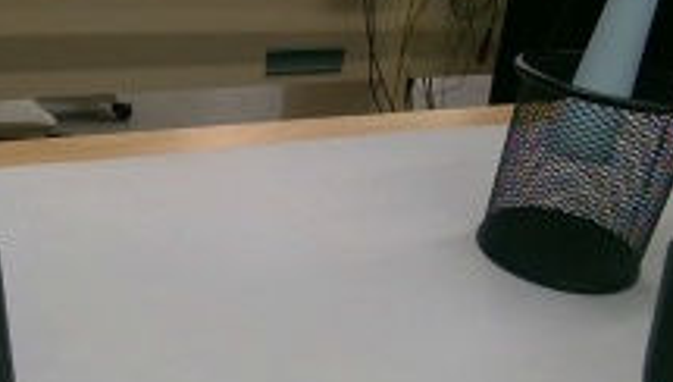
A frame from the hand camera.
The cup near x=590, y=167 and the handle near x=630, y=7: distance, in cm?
They're about 8.8 centimeters apart.
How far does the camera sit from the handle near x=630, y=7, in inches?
Roughly 13.9 inches.
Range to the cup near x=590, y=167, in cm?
Around 32.2 centimeters.
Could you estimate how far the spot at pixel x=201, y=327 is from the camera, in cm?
The depth is 27.4 centimeters.
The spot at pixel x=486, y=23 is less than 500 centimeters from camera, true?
Yep.
